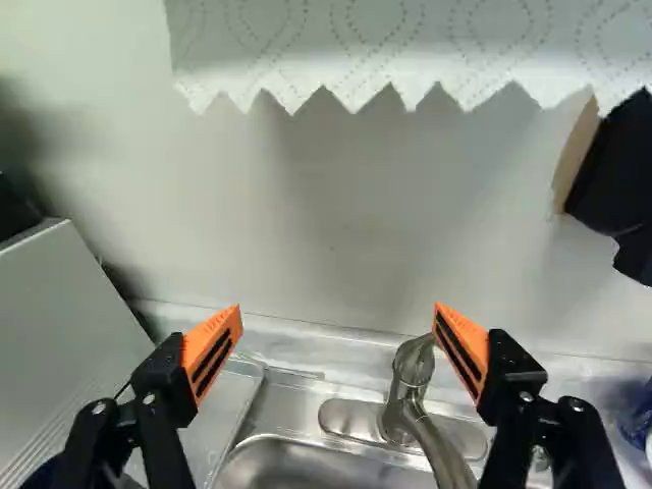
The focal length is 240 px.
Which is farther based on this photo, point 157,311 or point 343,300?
point 157,311

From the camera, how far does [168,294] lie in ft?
1.638

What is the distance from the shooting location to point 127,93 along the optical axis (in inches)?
11.47

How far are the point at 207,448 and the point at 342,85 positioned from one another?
0.493 m

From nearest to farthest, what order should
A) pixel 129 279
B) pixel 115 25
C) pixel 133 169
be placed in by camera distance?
pixel 115 25, pixel 133 169, pixel 129 279

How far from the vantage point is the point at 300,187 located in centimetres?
31.7

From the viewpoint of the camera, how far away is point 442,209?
0.972 feet

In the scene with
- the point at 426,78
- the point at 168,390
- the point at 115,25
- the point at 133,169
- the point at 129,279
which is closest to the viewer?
the point at 426,78

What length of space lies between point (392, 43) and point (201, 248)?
0.411 meters

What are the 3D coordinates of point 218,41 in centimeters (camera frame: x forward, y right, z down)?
(9.4, -4.6, -8.4)

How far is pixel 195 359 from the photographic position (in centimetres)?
12.3

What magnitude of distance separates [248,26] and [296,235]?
27.5 cm

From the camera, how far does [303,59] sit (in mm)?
91

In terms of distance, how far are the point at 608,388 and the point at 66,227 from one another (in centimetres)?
84.4

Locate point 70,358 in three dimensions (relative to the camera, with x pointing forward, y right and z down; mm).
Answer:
(341, -380, 149)

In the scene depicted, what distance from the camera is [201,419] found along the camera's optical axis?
1.351 ft

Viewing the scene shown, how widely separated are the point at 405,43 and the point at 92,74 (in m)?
0.407

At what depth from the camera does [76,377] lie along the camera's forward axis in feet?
1.148

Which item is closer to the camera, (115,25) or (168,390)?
(168,390)

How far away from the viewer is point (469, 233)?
307mm

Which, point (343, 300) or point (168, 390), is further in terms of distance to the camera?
point (343, 300)

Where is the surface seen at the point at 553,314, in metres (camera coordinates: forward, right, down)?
(0.351, 0.319, 0.087)

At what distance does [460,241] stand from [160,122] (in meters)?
0.411
